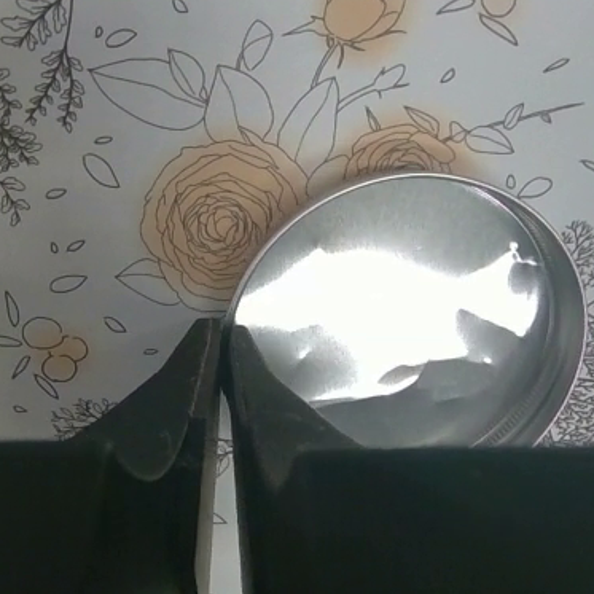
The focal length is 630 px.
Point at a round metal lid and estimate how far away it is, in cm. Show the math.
Location: (400, 304)
Endpoints: (231, 315), (580, 305)
Size in pixels = sqrt((580 - 231)**2 + (315 - 305)**2) = 349 px
True size ~ 8.7 cm
Distance = focal length * true size / size in pixels = 630 * 8.7 / 349 = 15.7 cm
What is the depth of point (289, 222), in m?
0.14
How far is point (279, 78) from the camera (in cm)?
13.6
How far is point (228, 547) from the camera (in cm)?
17.2
